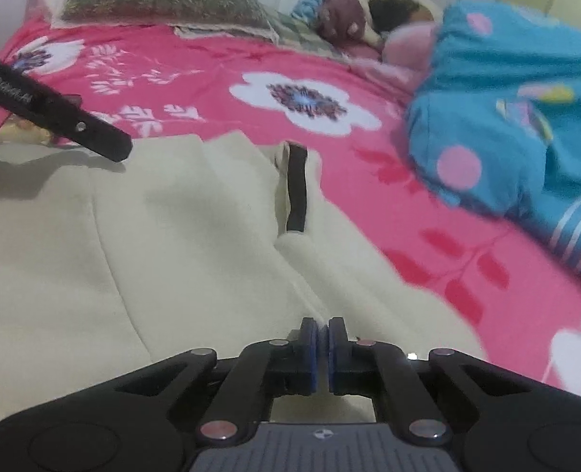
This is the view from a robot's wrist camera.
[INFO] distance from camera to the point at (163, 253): 7 inches.
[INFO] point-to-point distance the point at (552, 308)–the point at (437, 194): 8 inches.
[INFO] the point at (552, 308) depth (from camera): 13 inches.
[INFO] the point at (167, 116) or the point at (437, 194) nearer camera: The point at (167, 116).
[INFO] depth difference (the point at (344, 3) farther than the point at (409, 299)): 30 inches.
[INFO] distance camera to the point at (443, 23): 25 inches.
